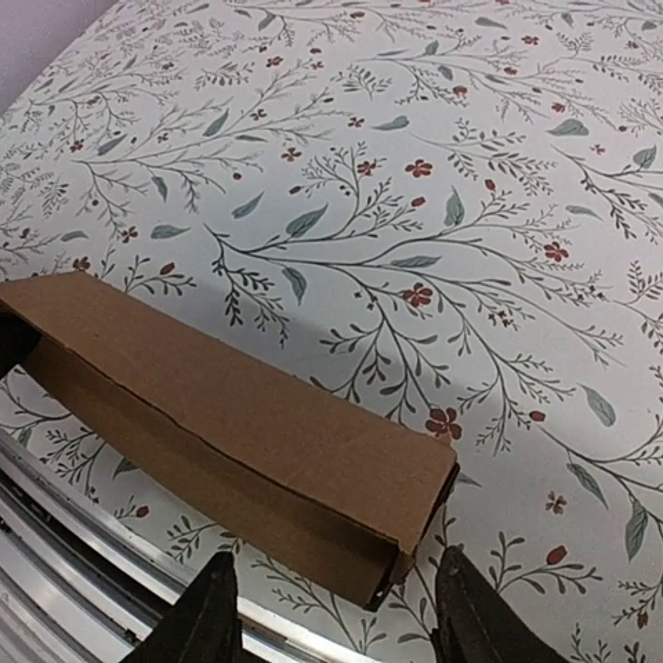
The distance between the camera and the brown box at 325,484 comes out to twelve centimetres.
